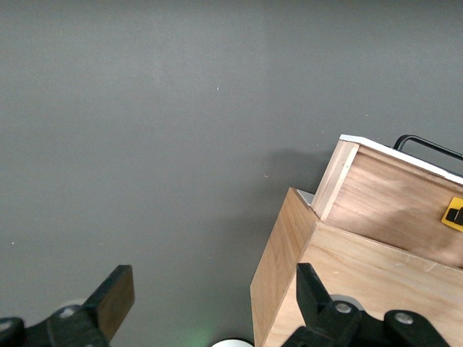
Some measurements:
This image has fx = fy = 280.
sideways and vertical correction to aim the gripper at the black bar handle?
10.4 inches right, 3.7 inches up

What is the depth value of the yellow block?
about 17.1 inches

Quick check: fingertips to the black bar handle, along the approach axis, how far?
about 10.6 inches

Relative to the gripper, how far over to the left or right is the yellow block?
13.8 inches right

